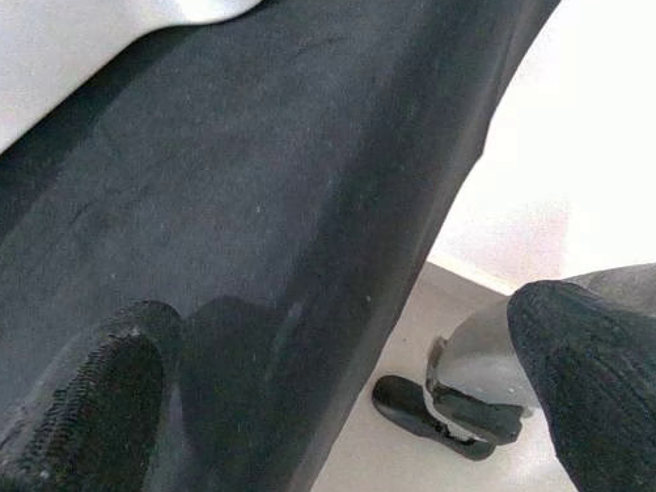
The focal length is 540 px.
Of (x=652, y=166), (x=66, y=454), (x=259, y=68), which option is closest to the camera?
(x=66, y=454)

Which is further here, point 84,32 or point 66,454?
point 84,32

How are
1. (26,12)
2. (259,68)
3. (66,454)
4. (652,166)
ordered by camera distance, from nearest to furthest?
1. (66,454)
2. (26,12)
3. (259,68)
4. (652,166)

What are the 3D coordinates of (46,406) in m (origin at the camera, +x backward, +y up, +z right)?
(-0.065, -0.020, -0.035)

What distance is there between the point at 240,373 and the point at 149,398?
37 millimetres

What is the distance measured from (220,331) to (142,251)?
0.101ft

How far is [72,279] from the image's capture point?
13.0 centimetres

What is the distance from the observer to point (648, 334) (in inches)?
2.80

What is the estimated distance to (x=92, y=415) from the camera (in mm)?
67

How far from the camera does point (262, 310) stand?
0.408 feet

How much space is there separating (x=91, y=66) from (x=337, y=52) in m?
0.073

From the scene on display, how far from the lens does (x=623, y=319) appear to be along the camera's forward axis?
0.249 ft

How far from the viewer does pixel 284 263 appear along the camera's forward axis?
12.9 centimetres

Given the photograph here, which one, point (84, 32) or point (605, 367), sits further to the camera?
point (84, 32)

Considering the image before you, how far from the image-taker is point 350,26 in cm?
16.8

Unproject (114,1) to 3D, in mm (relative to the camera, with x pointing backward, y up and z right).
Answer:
(-145, 68, -60)

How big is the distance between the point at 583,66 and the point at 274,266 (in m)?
0.426

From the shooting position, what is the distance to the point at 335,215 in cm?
13.6

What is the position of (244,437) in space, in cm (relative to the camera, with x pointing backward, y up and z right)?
(-11.2, -4.1, -1.8)

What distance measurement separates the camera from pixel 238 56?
16.5 centimetres

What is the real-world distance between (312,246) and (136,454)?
0.223 ft
